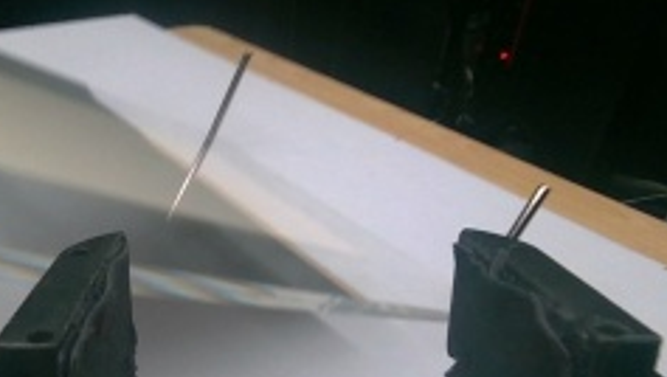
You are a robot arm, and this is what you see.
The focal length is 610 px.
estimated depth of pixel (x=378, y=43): 1.7 metres
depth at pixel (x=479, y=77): 2.1 metres
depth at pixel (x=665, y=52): 1.8 metres
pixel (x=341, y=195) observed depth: 0.4 metres
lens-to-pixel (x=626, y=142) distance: 1.9 metres
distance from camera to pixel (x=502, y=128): 2.1 metres
